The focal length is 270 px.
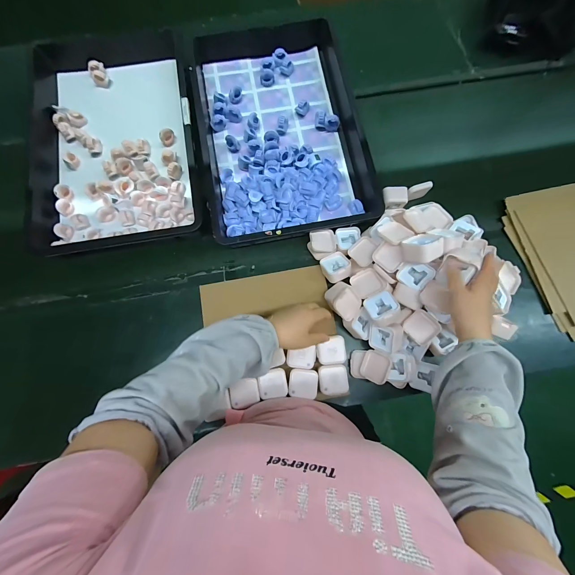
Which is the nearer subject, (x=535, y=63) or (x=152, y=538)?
(x=152, y=538)

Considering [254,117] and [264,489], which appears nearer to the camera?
[264,489]

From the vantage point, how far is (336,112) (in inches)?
26.97

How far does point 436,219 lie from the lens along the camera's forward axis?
54.9 cm

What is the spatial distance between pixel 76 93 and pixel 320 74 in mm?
622

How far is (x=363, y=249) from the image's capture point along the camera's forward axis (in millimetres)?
563

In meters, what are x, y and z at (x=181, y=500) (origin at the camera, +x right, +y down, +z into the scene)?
(-0.080, 0.161, 0.202)

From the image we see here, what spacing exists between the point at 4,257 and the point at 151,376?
32.28 inches

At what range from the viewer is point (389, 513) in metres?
0.20

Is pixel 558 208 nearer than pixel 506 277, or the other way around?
pixel 506 277

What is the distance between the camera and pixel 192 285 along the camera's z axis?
60.6 centimetres

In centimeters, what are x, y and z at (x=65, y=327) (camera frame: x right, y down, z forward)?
(-51.0, 9.2, 61.5)

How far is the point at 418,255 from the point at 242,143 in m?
0.48

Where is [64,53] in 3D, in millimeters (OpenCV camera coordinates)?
(-565, -593, 676)

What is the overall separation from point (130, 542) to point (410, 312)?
19.68 inches

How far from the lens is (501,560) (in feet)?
0.68

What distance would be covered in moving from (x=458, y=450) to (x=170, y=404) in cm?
34.6

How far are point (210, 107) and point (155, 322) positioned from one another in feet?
1.81

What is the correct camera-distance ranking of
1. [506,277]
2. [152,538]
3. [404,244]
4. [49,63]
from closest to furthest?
1. [152,538]
2. [404,244]
3. [506,277]
4. [49,63]

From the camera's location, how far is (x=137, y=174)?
0.63m

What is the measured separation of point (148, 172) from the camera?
630 millimetres

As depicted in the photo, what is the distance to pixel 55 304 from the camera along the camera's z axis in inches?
23.41

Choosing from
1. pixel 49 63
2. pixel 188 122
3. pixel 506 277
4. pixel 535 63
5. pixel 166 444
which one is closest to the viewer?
pixel 166 444
